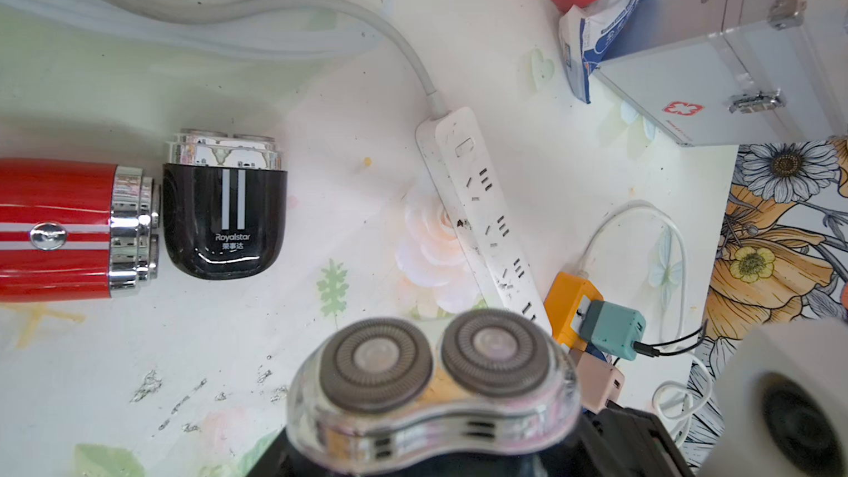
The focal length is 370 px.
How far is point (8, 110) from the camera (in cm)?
16.0
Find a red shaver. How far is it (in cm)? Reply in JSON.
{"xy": [35, 229], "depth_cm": 14.6}
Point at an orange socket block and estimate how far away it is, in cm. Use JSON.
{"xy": [573, 291], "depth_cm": 37.3}
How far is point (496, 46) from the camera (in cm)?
31.7
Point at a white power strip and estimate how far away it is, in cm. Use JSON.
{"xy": [455, 152], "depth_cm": 27.0}
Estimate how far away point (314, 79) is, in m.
0.234
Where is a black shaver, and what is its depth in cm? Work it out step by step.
Position in the image: (224, 175)
Edges: (219, 279), (227, 135)
Size in pixels = sqrt((227 - 219)^2 + (279 - 135)^2) = 144 px
Physical size: about 6.7 cm
Distance = focal length * physical size / size in pixels = 370 * 6.7 / 144 = 17.2 cm
